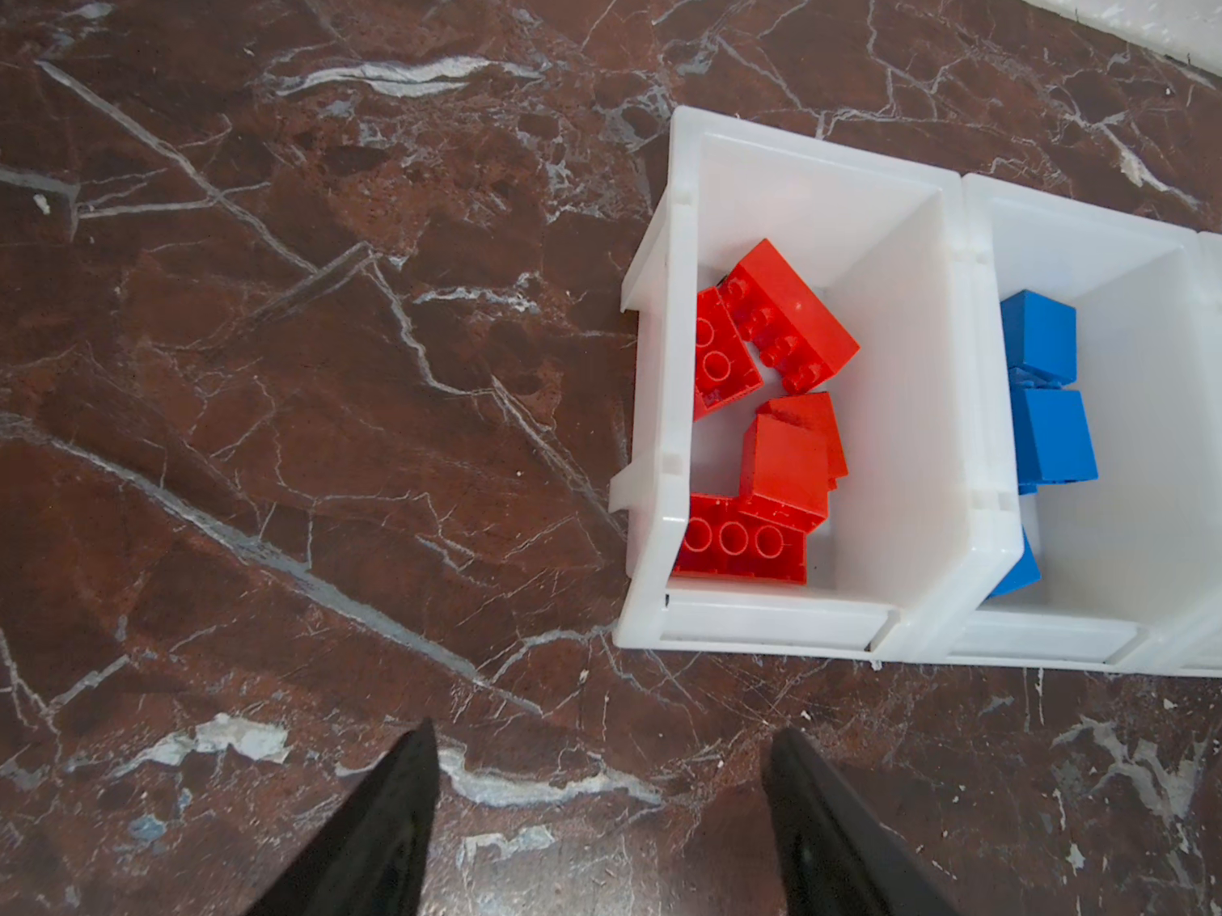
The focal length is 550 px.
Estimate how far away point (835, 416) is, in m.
0.267
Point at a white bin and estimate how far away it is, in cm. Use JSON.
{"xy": [915, 548], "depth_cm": 20.8}
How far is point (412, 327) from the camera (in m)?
0.239
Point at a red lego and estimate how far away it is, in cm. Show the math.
Position in the image: (785, 322)
Edges: (735, 266), (832, 377)
Size in the image = √((832 - 735)² + (377 - 266)²) = 147 px
Physical size ≈ 6.2 cm
Distance from the camera = focal length × physical size / size in the image = 550 × 6.2 / 147 = 23.2 cm
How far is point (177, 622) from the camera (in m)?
0.200
